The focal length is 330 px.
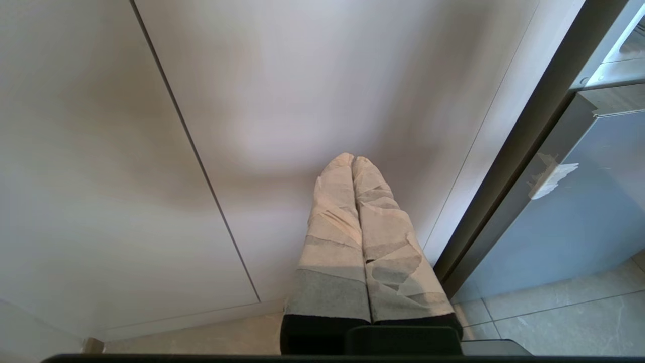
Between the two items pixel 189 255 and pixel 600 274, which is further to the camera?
pixel 600 274

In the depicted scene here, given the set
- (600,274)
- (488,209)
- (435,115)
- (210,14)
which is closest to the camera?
(210,14)

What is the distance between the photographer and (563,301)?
3.373ft

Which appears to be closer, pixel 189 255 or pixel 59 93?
pixel 59 93

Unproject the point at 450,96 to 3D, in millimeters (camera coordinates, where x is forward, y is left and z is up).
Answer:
(451, -174, 122)

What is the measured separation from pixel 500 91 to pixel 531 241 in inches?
17.71

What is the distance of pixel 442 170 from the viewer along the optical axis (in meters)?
0.585

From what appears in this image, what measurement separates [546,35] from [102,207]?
2.142ft

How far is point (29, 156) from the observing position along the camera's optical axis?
376mm

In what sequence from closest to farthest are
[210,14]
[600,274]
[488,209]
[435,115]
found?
1. [210,14]
2. [435,115]
3. [488,209]
4. [600,274]

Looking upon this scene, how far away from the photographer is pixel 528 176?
1.913 feet

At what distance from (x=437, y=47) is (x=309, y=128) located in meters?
0.184

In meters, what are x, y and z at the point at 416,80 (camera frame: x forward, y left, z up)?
(0.412, -0.116, 0.132)

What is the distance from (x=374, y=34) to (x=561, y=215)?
57.9 centimetres

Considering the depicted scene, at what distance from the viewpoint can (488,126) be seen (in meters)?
0.523

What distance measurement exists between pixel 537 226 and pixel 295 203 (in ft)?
1.708

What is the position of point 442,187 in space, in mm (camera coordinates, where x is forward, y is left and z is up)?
(631, -229, -7)

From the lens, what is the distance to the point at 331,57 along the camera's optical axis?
364mm

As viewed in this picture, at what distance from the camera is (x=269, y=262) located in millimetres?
712

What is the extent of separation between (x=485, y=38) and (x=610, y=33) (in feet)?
0.569

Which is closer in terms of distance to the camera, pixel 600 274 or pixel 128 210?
pixel 128 210

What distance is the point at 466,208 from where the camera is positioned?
72.6 centimetres

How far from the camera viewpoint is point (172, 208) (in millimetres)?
502
